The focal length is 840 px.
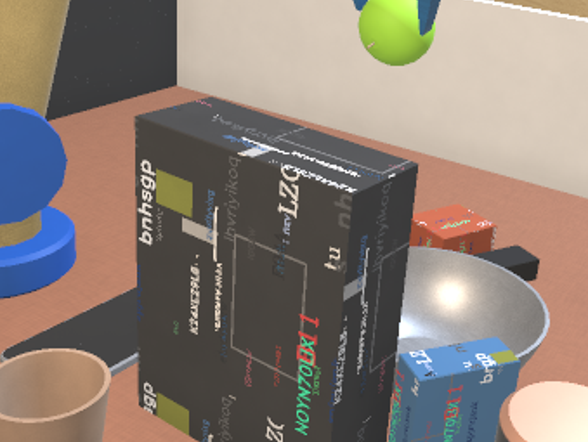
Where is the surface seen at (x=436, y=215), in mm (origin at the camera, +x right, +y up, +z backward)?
(142, 5, -834)

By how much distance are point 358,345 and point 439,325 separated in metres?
0.23

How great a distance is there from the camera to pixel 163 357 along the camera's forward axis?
1.850ft

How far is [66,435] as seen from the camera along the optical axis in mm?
472

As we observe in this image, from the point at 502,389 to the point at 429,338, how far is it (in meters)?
0.17

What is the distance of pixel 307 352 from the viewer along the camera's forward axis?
47.6cm

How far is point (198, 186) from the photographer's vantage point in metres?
0.49

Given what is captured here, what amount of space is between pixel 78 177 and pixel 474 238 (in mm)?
438

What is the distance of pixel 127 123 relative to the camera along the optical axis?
1.12m

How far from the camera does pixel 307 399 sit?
0.49 m

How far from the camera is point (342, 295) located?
445 millimetres

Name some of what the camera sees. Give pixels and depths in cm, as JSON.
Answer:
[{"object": "box", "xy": [271, 292], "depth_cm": 48.0}]

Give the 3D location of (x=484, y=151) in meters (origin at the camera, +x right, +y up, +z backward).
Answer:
(0.239, 0.086, -1.034)

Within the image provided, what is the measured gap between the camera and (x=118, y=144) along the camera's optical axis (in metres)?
1.05
